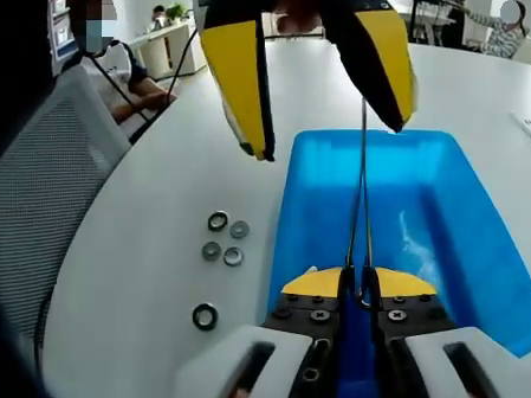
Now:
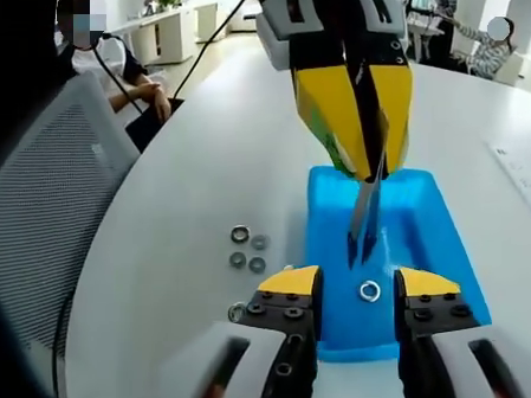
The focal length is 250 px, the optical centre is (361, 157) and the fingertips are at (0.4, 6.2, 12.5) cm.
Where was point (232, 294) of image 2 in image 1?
[203, 289]
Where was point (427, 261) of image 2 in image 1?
[453, 246]
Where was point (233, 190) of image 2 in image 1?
[217, 174]
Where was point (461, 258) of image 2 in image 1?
[500, 236]
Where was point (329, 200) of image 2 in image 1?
[323, 177]
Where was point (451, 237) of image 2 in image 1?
[484, 210]
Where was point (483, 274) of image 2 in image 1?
[529, 254]
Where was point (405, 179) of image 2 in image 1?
[418, 144]
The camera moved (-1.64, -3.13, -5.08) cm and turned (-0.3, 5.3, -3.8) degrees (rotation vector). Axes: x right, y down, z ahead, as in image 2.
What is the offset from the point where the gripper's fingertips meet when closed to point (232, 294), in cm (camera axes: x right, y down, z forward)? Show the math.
In image 1: (203, 289)
Lens distortion: too large to triangulate
Depth by eye ~ 16.4 cm
Right of the camera ~ -10.7 cm
Down from the camera ~ 11.4 cm
From the fingertips = (right, down, depth) - fingertips = (-10.7, 11.4, 16.4) - (0.4, 6.2, 12.5) = (-11.1, 5.2, 3.9) cm
Is that point where the fingertips would close? no
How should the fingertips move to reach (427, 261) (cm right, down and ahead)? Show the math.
In image 1: (453, 246)
Lens distortion: too large to triangulate
Depth by eye ~ 21.7 cm
Right of the camera ~ 6.3 cm
Down from the camera ~ 9.9 cm
From the fingertips = (right, down, depth) - fingertips = (6.3, 9.9, 21.7) - (0.4, 6.2, 12.5) = (5.9, 3.7, 9.2) cm
Is that point where the fingertips would close? no
